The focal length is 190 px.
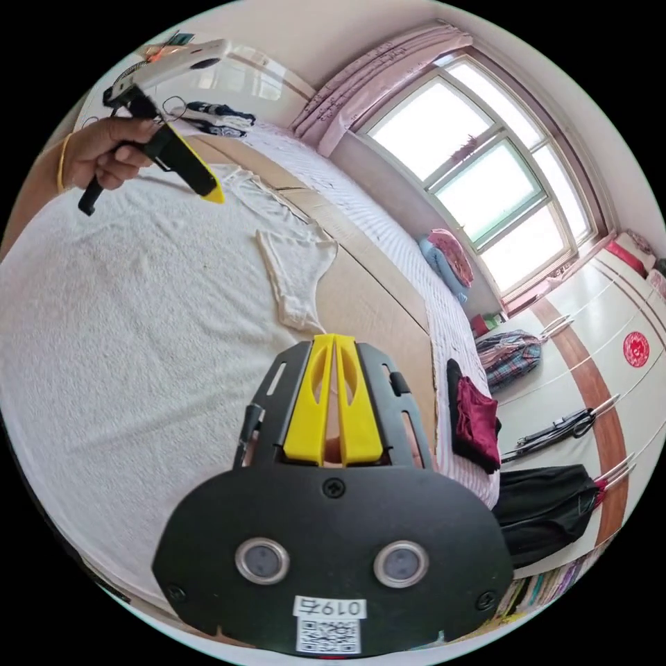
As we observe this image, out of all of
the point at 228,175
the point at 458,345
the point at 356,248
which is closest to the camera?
the point at 228,175

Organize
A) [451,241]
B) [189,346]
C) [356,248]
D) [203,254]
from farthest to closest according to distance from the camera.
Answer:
[451,241] → [356,248] → [203,254] → [189,346]

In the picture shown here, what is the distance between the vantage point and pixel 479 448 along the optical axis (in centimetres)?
45.6

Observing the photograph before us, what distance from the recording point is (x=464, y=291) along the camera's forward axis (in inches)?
71.97

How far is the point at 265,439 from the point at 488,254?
10.694 ft

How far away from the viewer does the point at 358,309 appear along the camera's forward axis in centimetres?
46.0

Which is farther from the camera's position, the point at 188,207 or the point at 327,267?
the point at 327,267

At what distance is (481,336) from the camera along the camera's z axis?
2.193 m

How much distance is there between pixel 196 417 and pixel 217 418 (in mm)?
22

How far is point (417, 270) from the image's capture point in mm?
1241

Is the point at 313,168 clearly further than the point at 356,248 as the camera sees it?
Yes

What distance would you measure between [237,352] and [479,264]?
2905 millimetres

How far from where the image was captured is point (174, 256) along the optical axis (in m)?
0.216

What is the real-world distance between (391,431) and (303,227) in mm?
544

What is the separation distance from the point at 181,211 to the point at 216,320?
0.249 m

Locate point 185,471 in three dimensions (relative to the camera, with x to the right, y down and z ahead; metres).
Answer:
(-0.141, 0.127, 0.126)

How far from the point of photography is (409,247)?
4.996 feet

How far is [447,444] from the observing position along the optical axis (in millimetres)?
445

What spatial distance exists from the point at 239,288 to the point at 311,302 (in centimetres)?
13.0

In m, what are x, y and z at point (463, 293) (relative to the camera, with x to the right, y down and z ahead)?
(1.426, -0.489, 1.844)

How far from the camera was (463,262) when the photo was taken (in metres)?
1.695

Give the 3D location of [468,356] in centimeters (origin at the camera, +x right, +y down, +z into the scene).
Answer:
(83.3, 11.9, 103.3)
